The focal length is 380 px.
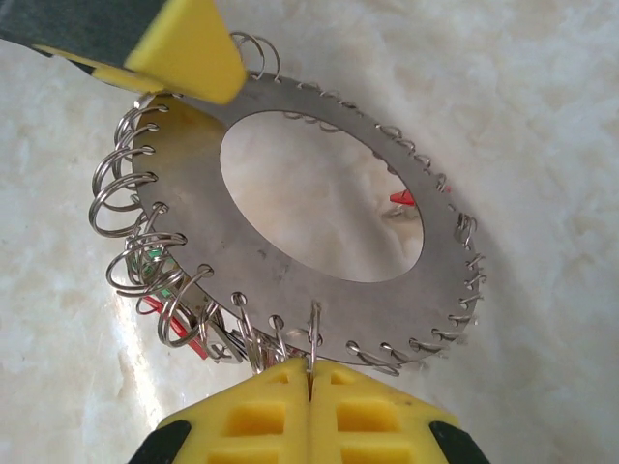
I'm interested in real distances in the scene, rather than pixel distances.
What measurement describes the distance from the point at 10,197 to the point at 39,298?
0.262 ft

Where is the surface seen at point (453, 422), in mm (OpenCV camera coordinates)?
(24, 32, 64)

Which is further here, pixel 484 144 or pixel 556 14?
pixel 556 14

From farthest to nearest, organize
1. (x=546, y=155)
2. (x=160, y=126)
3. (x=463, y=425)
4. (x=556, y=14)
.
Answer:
(x=556, y=14), (x=546, y=155), (x=463, y=425), (x=160, y=126)

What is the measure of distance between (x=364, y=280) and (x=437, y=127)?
12.3 centimetres

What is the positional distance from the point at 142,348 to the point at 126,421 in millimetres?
40

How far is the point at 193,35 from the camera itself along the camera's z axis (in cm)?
11.4

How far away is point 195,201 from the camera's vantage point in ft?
0.439

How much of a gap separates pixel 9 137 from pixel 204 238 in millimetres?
252

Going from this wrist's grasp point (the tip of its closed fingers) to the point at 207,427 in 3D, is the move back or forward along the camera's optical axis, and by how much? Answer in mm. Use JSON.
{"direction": "back", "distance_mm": 30}

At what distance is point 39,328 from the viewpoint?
23.0 centimetres

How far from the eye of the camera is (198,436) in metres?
0.061

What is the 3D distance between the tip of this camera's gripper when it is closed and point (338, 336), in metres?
0.034

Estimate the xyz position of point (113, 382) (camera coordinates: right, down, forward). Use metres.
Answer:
(-0.113, 0.084, 0.217)

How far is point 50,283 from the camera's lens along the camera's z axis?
239mm

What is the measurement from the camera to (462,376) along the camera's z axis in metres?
0.212

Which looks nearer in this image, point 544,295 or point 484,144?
point 544,295

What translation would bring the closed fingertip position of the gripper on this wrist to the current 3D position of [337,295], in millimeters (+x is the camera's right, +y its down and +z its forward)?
(9, -14, 45)

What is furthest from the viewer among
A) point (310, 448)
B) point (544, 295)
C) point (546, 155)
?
point (546, 155)

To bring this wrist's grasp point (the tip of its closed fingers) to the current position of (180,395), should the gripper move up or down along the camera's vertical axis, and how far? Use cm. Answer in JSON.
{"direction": "down", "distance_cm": 5.5}

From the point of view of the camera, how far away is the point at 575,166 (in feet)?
0.828

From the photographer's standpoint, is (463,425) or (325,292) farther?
(463,425)

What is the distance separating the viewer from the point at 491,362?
0.700 ft

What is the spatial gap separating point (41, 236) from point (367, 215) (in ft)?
0.708

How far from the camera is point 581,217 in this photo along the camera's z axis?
0.240 meters

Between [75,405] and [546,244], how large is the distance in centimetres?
29.6

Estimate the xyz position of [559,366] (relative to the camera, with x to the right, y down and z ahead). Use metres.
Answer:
(0.140, 0.073, 0.211)
